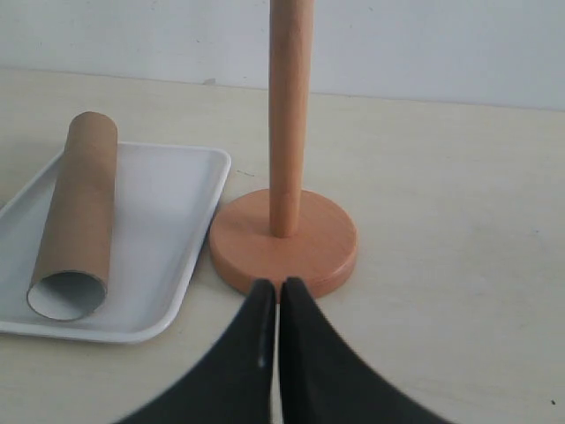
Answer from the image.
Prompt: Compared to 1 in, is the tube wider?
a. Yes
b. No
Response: a

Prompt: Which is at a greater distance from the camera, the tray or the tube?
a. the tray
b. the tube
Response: a

